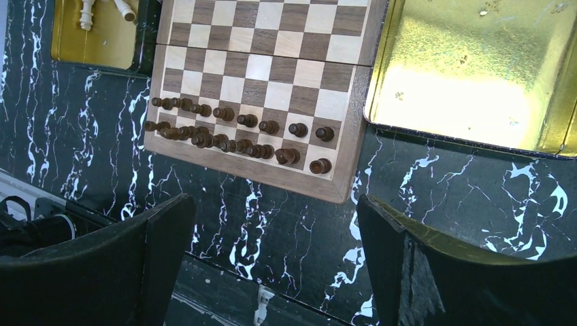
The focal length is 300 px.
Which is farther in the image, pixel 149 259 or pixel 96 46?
pixel 96 46

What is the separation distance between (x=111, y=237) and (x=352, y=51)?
0.278 metres

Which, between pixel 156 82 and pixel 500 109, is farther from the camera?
pixel 156 82

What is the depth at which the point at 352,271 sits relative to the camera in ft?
1.094

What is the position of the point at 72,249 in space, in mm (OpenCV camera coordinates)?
(-56, 22, 75)

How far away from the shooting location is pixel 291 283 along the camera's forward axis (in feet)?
1.187

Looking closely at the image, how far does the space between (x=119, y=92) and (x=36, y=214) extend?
1.007 ft

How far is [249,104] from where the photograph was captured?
0.344 metres

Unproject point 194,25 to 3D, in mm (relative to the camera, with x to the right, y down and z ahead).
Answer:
(-118, -176, 367)

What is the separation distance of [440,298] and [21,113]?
0.736 meters

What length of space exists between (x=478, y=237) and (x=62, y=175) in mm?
630

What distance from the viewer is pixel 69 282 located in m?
0.065

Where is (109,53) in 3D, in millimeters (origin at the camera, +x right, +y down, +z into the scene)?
(-278, -174, 452)

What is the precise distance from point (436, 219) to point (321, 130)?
149 mm

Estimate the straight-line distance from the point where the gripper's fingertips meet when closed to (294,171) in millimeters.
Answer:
179

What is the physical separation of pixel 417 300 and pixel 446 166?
24.6 cm

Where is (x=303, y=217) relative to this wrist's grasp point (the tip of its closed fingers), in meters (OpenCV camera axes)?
(0.025, 0.044, 0.203)

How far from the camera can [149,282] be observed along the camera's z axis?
0.102 m

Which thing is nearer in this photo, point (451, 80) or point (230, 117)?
point (451, 80)

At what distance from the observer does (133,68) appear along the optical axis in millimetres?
376

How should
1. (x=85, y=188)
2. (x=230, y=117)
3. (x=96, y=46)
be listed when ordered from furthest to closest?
1. (x=85, y=188)
2. (x=96, y=46)
3. (x=230, y=117)

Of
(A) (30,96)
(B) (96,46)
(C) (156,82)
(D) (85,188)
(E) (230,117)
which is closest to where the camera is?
(E) (230,117)

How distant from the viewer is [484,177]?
0.282m

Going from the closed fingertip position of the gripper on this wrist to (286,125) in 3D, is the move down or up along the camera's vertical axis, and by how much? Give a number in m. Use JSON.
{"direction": "up", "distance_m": 0.063}

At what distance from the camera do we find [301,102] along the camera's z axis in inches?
12.59

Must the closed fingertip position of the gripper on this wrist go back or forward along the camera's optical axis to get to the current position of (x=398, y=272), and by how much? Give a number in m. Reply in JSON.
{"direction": "back", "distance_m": 0.053}

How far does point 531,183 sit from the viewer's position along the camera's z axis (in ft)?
0.882
